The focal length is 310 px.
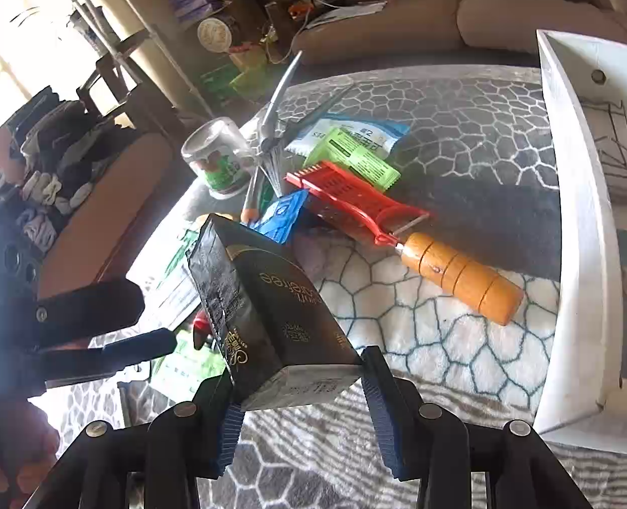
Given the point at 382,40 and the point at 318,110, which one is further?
the point at 382,40

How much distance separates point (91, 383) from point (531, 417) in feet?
1.523

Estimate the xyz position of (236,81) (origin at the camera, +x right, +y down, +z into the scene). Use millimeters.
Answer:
(-351, -814, 1256)

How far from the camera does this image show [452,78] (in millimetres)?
387

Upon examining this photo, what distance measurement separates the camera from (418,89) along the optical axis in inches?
15.69

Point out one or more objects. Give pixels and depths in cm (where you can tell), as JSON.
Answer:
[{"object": "cloth", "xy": [440, 337], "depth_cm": 19.4}, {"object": "peeler", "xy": [414, 242], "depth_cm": 21.8}, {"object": "green sachet", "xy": [354, 156], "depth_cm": 31.5}, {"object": "clear jar", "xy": [212, 156]}, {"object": "pack", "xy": [273, 315], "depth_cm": 9.0}]

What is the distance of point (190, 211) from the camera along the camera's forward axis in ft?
1.413

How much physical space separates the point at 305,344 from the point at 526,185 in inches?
10.35

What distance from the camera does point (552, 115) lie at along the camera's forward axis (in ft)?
0.801

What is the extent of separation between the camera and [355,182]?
29.3 cm

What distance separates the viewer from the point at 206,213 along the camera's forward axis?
409mm

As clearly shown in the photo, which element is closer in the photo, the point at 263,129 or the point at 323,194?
the point at 323,194

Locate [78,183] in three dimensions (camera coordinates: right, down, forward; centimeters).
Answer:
(-72.2, -22.9, 73.8)

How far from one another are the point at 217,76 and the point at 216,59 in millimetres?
194

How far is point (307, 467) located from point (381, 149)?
304mm

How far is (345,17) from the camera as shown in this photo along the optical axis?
34.53 inches

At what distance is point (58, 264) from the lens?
657 mm

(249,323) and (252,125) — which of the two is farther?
(252,125)
